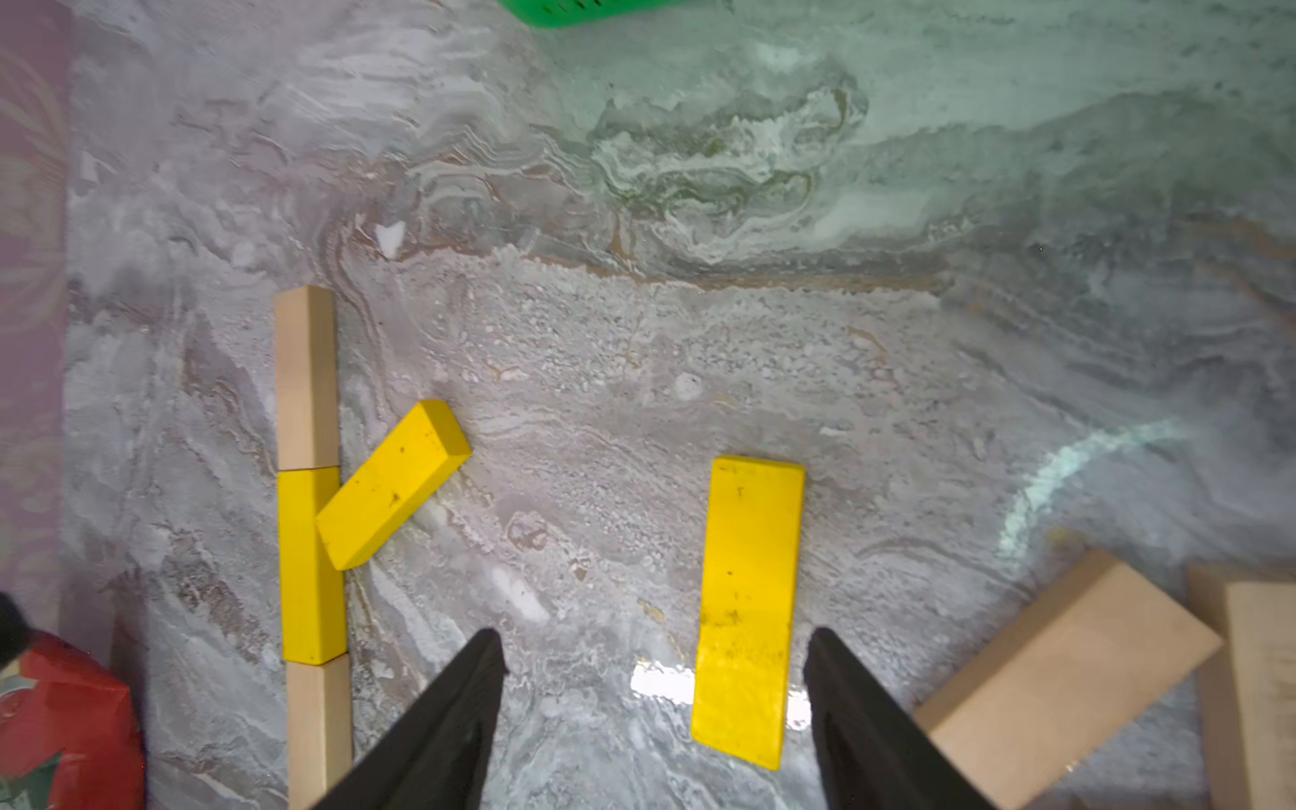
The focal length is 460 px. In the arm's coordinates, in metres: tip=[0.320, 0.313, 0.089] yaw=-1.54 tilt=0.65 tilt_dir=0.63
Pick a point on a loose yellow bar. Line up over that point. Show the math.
Loose yellow bar: at (747, 602)
Going straight down, the gripper lands at: (723, 571)
Gap right in the picture ≈ 0.008 m
Gap up in the picture ≈ -0.009 m
Picture right, in the arm's axes = (cos(yaw), sin(yaw)) = (cos(-1.54), sin(-1.54)) = (0.031, -1.000)
Picture up, in the arm's axes = (-sin(yaw), cos(yaw)) = (1.000, 0.031)
Move = gap right × picture right + gap up × picture up = 0.008 × (0.031, -1.000) + (-0.009) × (1.000, 0.031) = (-0.009, -0.008) m
New position = tip + move = (0.320, 0.313) + (-0.009, -0.008) = (0.311, 0.305) m
Length of the move = √((-0.009)² + (-0.008)²) = 0.012 m
Lined up before the move (within 0.02 m)? 0.012 < 0.02, so yes
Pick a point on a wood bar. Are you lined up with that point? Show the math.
Wood bar: at (305, 379)
Going straight down, the gripper lands at: (723, 571)
Gap right in the picture ≈ -0.219 m
Gap up in the picture ≈ 0.066 m
Picture right, in the arm's axes = (cos(yaw), sin(yaw)) = (cos(-1.54), sin(-1.54)) = (0.031, -1.000)
Picture up, in the arm's axes = (-sin(yaw), cos(yaw)) = (1.000, 0.031)
Move = gap right × picture right + gap up × picture up = -0.219 × (0.031, -1.000) + 0.066 × (1.000, 0.031) = (0.059, 0.221) m
New position = tip + move = (0.320, 0.313) + (0.059, 0.221) = (0.379, 0.534) m
Length of the move = √(0.059² + 0.221²) = 0.229 m
Lined up (within 0.02 m)? 0.229 ≥ 0.02, so no
